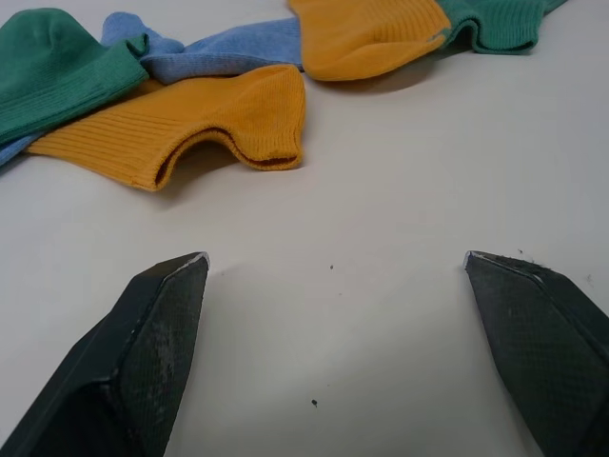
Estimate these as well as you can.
Looking at this photo, what's the depth of the surface at column 216, row 88? Give it in cm. 18.3 cm
I'd like the distance from the camera to the surface at column 238, row 200. Give it in cm. 13.6 cm
Range to the surface at column 348, row 356? Give it in cm. 9.3 cm
From the camera, how far is the surface at column 207, row 179? Give it in cm. 14.6 cm
